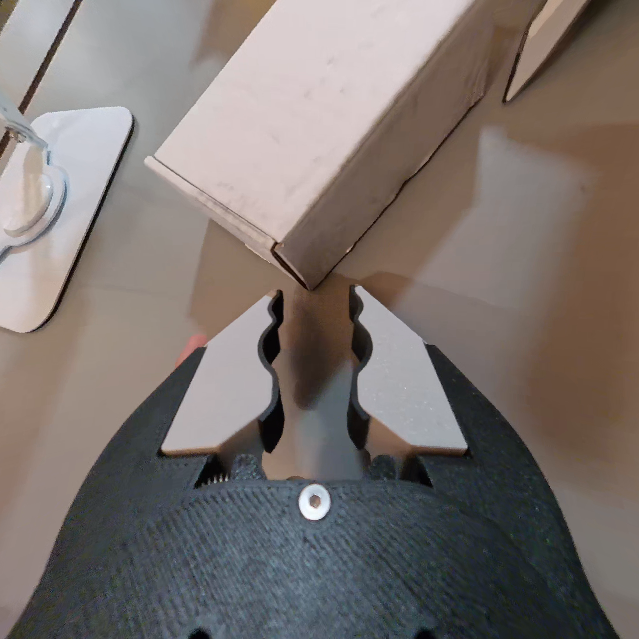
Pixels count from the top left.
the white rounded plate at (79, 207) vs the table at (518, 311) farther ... the white rounded plate
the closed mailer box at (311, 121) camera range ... 12.1 centimetres
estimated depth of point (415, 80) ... 11.3 centimetres
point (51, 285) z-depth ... 22.4 centimetres
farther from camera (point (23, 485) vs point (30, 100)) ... point (30, 100)
